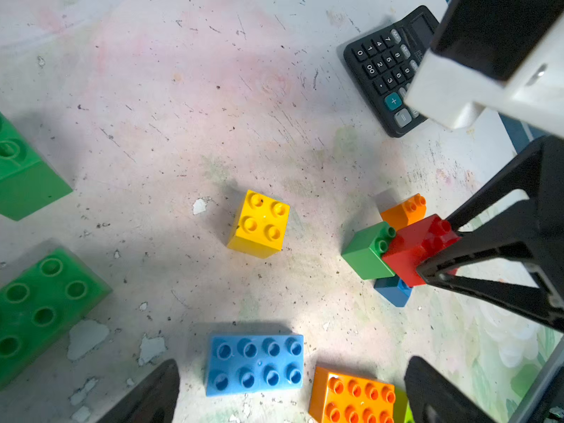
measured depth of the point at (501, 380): 24.7 centimeters
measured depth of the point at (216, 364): 13.9 centimeters
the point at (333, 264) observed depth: 20.9 centimeters
